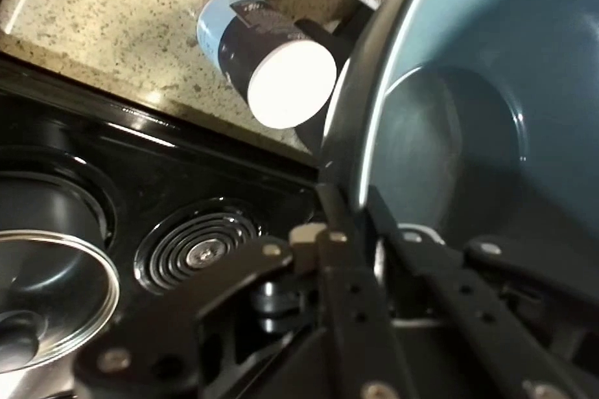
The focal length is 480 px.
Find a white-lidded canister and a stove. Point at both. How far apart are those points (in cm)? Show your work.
White-lidded canister: pixel (264, 55), depth ≈ 39.7 cm
Stove: pixel (151, 166), depth ≈ 51.4 cm
Offset in the image plane ≈ 15.3 cm
Depth offset = 51.4 − 39.7 = 11.7 cm
Straight-line distance = √(offset in the image plane² + depth offset²) = √(15.3² + 11.7²) = 19.3 cm
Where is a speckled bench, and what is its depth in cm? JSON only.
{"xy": [118, 30], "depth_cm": 46.4}
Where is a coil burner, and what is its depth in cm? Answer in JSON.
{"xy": [199, 249], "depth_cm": 62.0}
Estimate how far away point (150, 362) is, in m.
0.08
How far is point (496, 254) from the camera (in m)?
0.12
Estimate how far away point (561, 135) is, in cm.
24.2
